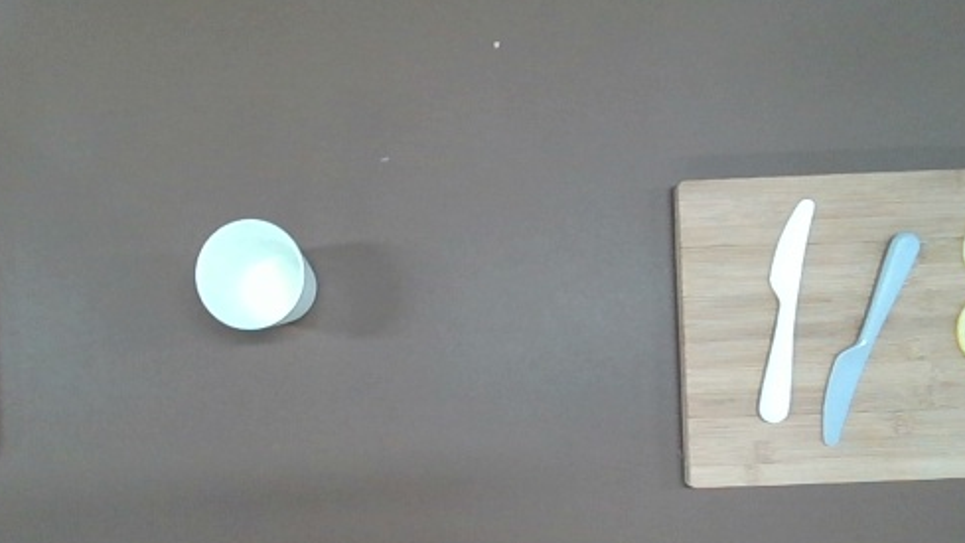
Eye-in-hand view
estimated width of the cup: 7.6 cm
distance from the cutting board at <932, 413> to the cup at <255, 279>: 52.6 cm
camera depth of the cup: 56.1 cm
